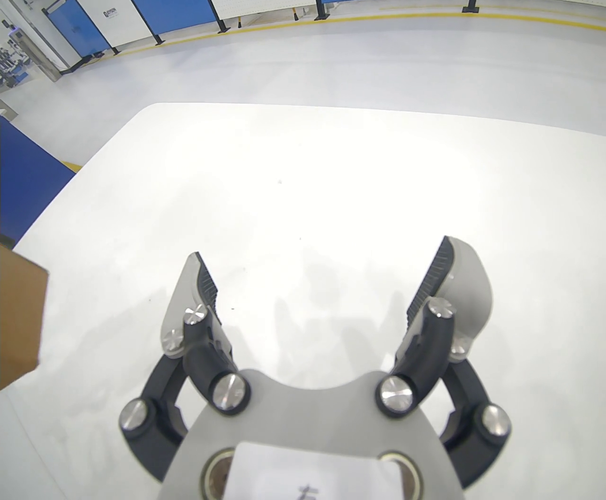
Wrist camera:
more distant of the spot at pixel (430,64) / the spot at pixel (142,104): the spot at pixel (142,104)
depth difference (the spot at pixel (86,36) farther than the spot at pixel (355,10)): 1.3 m
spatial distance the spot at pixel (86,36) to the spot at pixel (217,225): 6.2 m
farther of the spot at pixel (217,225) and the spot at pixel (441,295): the spot at pixel (217,225)
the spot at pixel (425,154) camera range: 0.3 m
